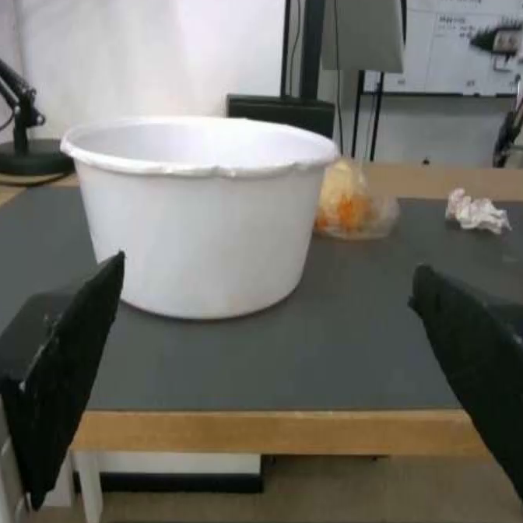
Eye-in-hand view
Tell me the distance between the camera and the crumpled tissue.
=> 46.8 centimeters from the camera.
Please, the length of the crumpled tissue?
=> 8.8 centimeters or so.
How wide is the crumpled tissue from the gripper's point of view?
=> roughly 4.1 centimeters
